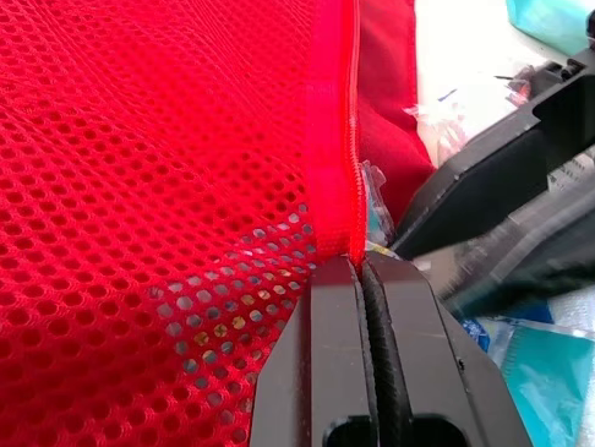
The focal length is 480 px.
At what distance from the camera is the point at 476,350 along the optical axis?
66 millimetres

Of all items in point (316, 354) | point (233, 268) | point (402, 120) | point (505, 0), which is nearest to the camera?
point (316, 354)

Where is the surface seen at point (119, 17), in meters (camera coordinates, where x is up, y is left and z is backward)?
(0.064, 0.056, -0.151)

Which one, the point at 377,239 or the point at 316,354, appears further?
the point at 377,239

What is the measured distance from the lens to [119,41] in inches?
5.71

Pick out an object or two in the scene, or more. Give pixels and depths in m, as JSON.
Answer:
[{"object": "red pouch", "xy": [103, 173], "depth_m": 0.118}]

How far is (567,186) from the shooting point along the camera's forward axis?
0.10 meters

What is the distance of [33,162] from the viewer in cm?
11.4

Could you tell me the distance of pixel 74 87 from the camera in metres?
0.13

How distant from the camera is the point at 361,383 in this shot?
61 mm

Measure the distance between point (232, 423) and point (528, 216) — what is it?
0.241 ft

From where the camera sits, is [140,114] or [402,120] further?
[402,120]

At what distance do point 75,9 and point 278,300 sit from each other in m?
0.12

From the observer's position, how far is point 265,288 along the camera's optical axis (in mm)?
106

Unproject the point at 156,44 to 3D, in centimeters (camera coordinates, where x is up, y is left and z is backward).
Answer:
(5.4, 4.3, -14.5)

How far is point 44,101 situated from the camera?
12.6 cm

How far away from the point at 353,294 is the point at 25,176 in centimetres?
8.1

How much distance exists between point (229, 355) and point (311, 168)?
47 mm
